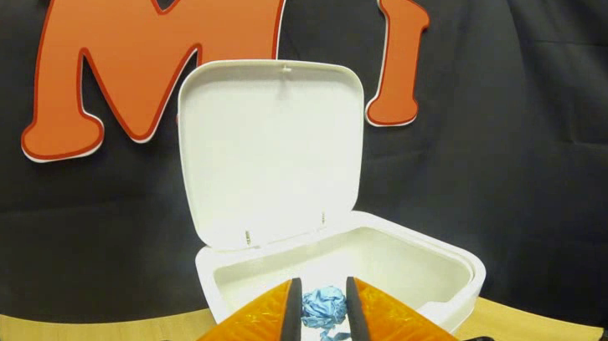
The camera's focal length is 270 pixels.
<question>Find the distance between the spot at (507, 213) and the camera. Measure in cm. Roughly is fine.</question>
<answer>49 centimeters or so.</answer>
<question>How far does the camera sit from the spot at (210, 34) in cm? Roughly is fine.</question>
<answer>Maybe 28 centimeters.</answer>
<question>Between the spot at (126, 99) and the spot at (374, 63), which is at greater depth?</question>
<answer>The spot at (374, 63) is farther.</answer>
<question>At what distance from the camera does the spot at (287, 63) appear in cm? Roughly is fine.</question>
<answer>About 26 centimeters.</answer>
